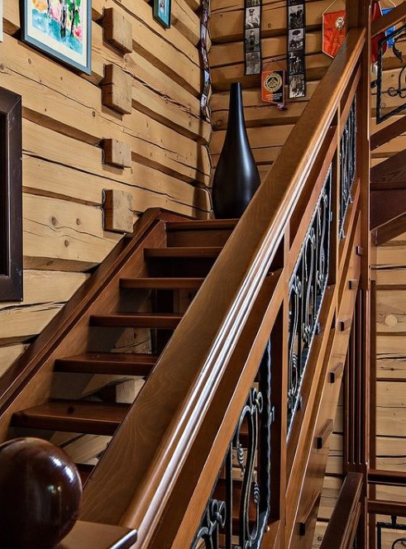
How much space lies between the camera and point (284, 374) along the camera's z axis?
4.69 ft

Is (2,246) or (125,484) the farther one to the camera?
(2,246)

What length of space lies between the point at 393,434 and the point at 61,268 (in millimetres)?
2615

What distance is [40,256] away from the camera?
2395mm

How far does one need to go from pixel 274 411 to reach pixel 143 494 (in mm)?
761

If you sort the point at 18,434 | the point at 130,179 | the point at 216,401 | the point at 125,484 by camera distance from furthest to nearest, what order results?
the point at 130,179 → the point at 18,434 → the point at 216,401 → the point at 125,484

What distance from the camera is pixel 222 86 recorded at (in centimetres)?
453

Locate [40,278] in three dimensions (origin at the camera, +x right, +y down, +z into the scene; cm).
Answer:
(-62, 1, 239)

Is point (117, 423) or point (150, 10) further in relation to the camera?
point (150, 10)

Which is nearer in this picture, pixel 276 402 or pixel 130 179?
pixel 276 402

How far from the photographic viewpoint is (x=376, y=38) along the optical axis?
3.51 meters

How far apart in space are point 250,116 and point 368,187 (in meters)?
1.52

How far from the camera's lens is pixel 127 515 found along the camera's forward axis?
25.9 inches

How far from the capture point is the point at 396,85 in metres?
4.16

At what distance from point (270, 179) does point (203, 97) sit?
2940 millimetres

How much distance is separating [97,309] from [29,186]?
1.90ft

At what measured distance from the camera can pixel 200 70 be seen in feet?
14.1

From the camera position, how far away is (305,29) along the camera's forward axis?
14.2 ft

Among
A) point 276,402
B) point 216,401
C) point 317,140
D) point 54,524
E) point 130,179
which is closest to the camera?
point 54,524

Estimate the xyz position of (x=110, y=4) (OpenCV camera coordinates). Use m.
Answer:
(-0.43, -1.24, 3.02)

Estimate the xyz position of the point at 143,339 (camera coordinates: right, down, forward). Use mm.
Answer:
(-315, 344, 3336)

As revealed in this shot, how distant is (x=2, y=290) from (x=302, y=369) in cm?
104

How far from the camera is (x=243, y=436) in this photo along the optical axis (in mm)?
2092
